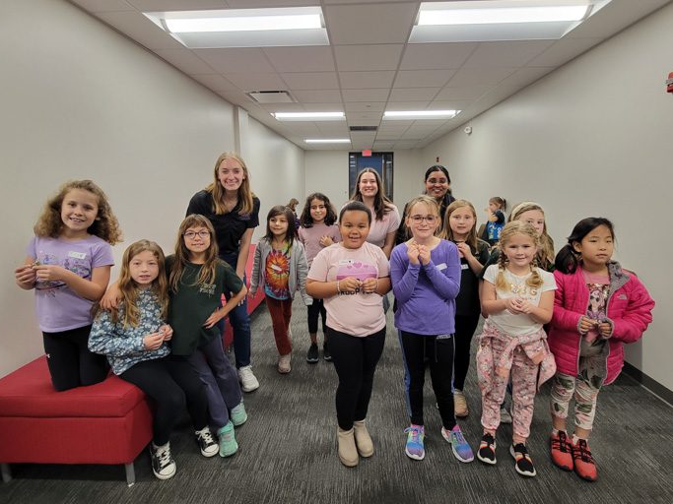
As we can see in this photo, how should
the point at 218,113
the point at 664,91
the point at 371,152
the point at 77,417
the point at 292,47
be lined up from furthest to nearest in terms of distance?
the point at 371,152 → the point at 218,113 → the point at 292,47 → the point at 664,91 → the point at 77,417

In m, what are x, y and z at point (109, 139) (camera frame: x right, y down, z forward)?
(-1.80, -0.90, 2.75)

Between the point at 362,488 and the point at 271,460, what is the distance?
0.53 m

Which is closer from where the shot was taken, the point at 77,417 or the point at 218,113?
the point at 77,417

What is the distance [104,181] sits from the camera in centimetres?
269

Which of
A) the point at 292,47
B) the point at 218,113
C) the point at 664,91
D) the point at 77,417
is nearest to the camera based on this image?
the point at 77,417

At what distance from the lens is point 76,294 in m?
1.74

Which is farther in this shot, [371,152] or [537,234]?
[371,152]

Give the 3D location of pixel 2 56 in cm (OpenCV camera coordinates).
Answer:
(-182, -107, 189)

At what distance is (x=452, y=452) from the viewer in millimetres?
1942

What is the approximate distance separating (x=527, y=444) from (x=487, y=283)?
104cm

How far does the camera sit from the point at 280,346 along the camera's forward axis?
9.43 ft

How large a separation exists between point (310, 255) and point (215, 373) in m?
1.27

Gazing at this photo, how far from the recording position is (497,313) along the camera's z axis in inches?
71.1

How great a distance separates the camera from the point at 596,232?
1693 millimetres

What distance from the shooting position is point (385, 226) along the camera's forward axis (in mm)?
2614

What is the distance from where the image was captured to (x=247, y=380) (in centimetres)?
258

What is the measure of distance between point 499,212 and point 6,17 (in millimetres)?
5402

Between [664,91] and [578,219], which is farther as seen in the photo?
[578,219]

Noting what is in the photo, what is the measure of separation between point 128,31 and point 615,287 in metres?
3.91

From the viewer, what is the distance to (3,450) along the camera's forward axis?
1.71m

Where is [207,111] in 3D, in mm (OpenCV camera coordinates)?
(-1680, -1831, 4502)

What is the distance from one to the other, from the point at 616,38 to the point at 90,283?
4.26m
